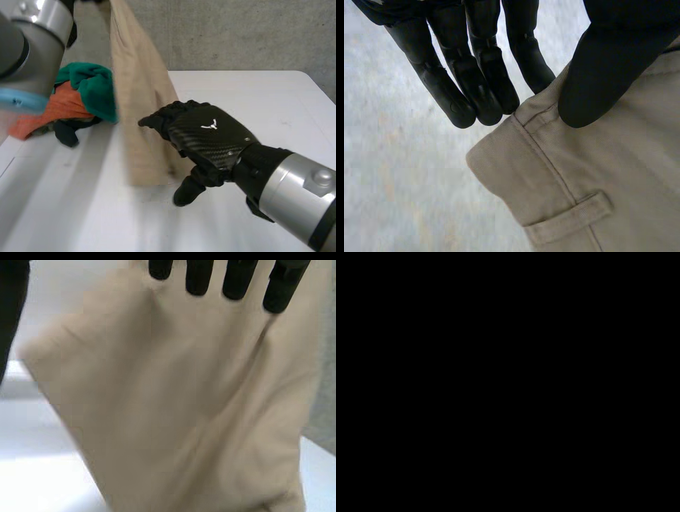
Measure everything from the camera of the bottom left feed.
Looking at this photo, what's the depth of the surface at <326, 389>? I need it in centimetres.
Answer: I'd say 75 centimetres.
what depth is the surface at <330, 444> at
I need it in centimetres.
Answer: The camera is 75 centimetres from the surface at <330, 444>.
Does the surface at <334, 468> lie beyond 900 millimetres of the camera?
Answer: No.
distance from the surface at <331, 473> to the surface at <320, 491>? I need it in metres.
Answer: Just about 0.08 metres.
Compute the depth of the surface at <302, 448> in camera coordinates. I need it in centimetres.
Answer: The camera is 69 centimetres from the surface at <302, 448>.
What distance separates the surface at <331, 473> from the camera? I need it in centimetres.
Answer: Estimated at 63 centimetres.
